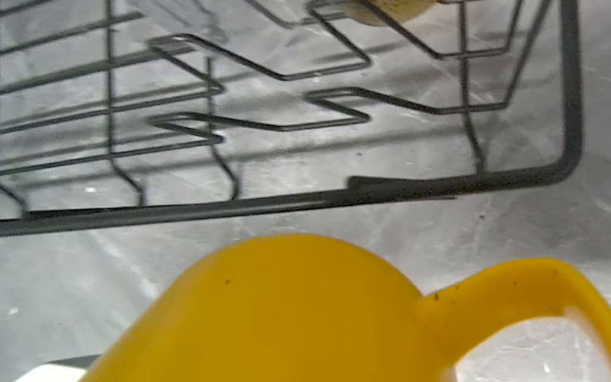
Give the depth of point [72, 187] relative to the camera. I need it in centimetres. 40.7 centimetres
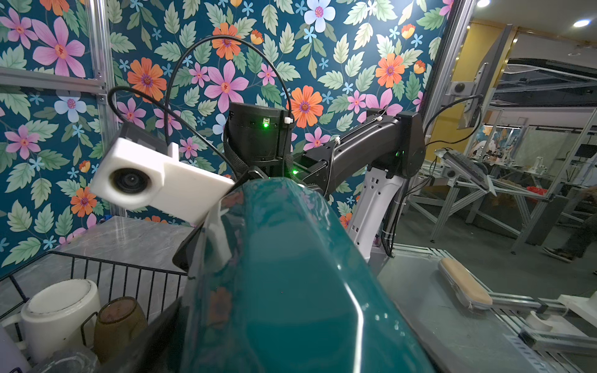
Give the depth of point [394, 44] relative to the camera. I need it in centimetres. 62.9 centimetres
